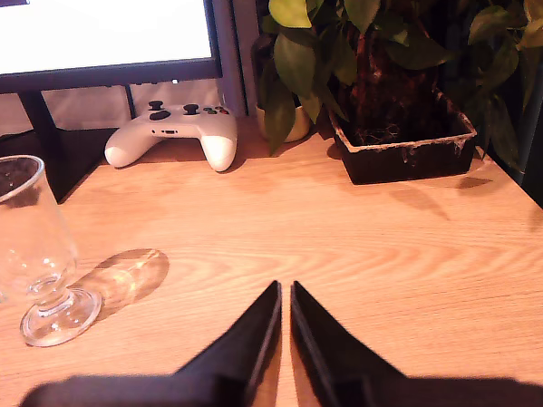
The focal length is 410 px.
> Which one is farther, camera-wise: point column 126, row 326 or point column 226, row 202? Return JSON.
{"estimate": "point column 226, row 202"}
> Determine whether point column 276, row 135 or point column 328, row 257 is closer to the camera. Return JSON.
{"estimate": "point column 328, row 257"}
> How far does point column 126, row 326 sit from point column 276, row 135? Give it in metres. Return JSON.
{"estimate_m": 0.272}
